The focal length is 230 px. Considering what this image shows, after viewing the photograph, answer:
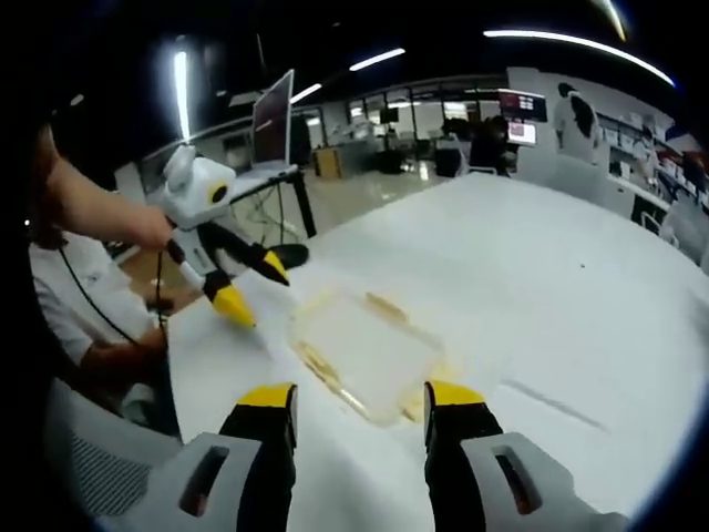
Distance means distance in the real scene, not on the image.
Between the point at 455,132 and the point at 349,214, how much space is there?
92.94 inches

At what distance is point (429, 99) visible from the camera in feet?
12.541

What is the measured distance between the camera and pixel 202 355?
25.3cm

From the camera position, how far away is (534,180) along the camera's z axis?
72.8 centimetres

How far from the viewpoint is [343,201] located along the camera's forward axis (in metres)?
3.207

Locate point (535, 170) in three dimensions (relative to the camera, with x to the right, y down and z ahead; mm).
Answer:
(746, -431, 708)

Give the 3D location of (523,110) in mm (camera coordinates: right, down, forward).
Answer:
(1901, -1868, 1695)

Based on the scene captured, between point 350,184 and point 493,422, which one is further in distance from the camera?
point 350,184

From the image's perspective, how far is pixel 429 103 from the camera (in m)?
3.881

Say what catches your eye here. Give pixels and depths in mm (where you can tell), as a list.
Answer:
- seated person (78, 288)
- laptop (271, 122): 476 mm

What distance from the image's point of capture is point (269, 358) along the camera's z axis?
9.59 inches

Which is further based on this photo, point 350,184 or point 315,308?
point 350,184

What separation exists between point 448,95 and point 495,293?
5252 millimetres

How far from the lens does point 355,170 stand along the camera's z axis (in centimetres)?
448.7

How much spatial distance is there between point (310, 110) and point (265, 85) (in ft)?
4.234

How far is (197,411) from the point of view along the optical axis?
18.1 centimetres

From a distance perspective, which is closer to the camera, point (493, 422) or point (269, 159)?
point (493, 422)

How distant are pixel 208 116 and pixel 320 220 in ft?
13.103
